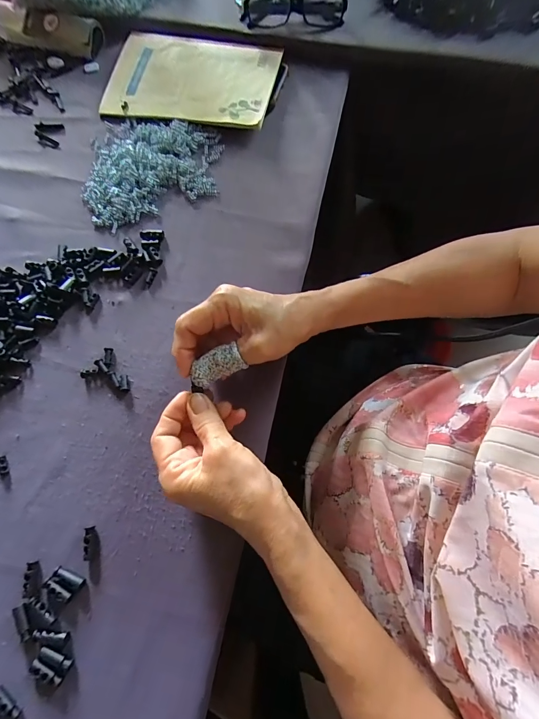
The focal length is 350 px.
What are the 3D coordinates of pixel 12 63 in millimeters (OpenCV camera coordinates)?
(-351, -404, 476)

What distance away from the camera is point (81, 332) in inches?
13.33

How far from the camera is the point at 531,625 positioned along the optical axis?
0.514 ft

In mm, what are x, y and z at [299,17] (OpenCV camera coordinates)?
(40, -452, 460)

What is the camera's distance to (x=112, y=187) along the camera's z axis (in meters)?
0.39

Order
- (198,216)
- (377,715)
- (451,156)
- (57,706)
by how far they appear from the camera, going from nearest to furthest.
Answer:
(377,715), (57,706), (198,216), (451,156)

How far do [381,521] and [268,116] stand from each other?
46.1cm

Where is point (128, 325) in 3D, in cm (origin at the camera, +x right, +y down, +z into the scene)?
(-13.8, -3.3, 33.9)

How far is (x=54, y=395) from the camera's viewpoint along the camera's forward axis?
318mm

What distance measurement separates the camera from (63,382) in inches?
12.69

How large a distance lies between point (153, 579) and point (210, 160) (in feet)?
1.40

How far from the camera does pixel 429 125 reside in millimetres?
493

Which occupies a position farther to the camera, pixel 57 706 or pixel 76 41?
pixel 76 41

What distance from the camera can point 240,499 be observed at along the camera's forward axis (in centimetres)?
22.1

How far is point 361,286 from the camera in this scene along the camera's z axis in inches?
11.57

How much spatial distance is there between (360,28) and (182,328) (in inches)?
20.18

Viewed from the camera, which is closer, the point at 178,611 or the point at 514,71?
the point at 178,611

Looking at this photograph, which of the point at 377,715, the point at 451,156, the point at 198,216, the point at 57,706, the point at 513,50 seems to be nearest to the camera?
the point at 377,715

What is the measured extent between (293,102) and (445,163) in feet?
0.91

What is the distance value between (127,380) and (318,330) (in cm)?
17.9

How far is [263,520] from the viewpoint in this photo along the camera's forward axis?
0.22 m

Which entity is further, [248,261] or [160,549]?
[248,261]

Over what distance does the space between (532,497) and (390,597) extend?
14.1cm
